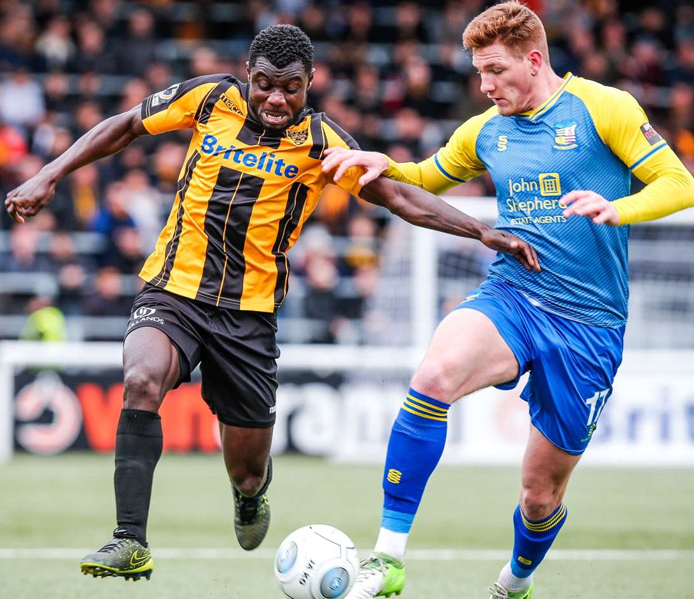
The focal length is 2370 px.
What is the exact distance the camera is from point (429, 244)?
28299 millimetres

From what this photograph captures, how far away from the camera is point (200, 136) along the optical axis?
11.6 metres

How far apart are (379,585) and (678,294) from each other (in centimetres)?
1937

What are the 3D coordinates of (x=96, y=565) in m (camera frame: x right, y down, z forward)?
(-0.98, 1.05, 9.31)

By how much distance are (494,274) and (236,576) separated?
3.63 m

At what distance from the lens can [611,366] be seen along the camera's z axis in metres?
11.0

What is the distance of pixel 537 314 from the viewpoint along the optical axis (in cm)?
1082

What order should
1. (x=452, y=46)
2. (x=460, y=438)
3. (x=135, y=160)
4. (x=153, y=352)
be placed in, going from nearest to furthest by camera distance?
(x=153, y=352) → (x=460, y=438) → (x=135, y=160) → (x=452, y=46)

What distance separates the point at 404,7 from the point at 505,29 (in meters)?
29.8

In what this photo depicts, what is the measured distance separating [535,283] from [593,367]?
49cm

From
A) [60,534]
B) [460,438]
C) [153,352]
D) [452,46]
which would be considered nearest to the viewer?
[153,352]

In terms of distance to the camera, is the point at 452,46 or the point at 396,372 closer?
the point at 396,372

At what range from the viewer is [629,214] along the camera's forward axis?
32.8 ft

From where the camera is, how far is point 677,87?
39258 mm

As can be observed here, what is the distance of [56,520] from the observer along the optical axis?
18.8m

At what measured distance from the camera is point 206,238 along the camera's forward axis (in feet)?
37.5

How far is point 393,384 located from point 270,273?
1668cm

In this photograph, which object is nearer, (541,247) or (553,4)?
(541,247)

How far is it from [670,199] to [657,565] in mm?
5612

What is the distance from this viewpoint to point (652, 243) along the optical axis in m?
29.1

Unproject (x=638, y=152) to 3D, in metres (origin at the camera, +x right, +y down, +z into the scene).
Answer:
(1.30, -0.66, 10.58)

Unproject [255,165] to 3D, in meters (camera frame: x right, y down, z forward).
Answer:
(-0.44, -0.65, 11.47)

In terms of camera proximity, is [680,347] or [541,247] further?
[680,347]
